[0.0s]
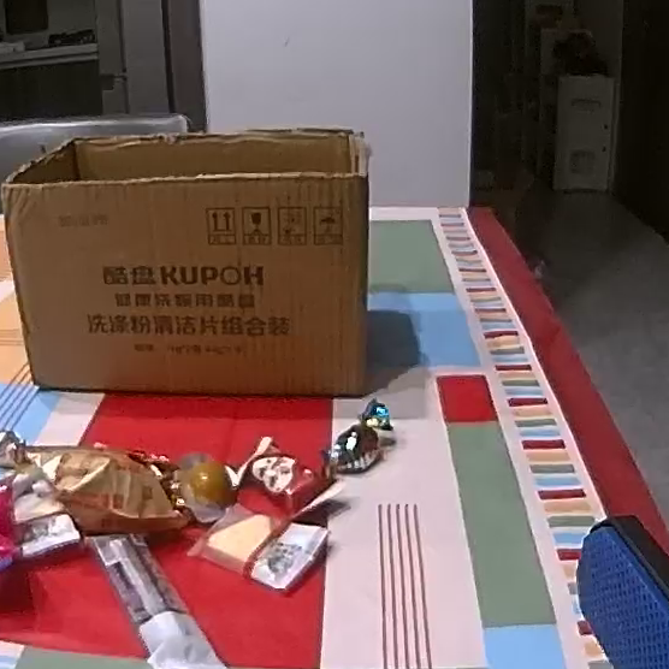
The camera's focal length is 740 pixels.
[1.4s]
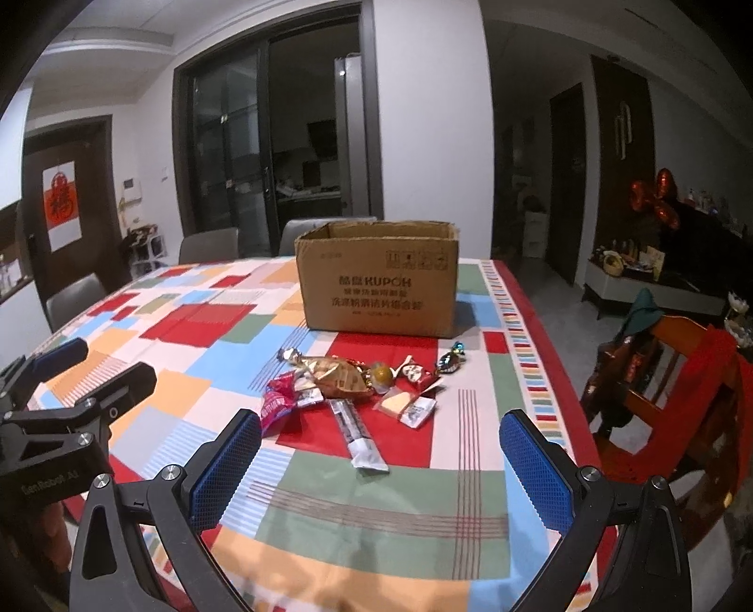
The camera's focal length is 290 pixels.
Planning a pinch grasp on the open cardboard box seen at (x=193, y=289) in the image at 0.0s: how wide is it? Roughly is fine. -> Roughly 23 centimeters
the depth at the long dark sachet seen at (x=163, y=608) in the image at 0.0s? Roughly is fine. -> Roughly 30 centimeters
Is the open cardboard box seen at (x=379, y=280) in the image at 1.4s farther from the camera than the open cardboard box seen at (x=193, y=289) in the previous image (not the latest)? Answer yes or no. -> No
